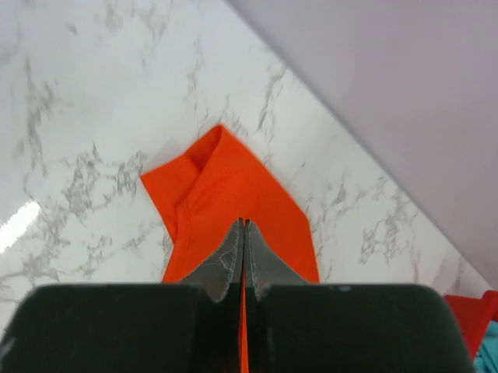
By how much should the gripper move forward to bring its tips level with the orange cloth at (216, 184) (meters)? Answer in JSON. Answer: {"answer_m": 0.140}
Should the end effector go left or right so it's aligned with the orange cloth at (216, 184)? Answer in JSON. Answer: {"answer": "left"}
